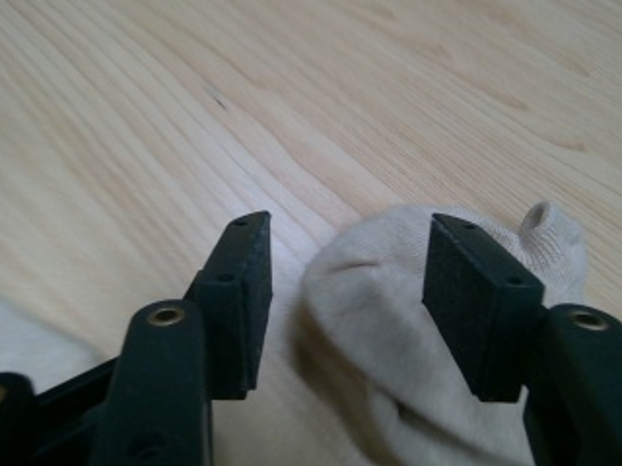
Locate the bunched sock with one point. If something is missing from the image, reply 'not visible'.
<409, 321>
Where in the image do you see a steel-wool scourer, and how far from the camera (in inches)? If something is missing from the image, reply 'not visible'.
not visible
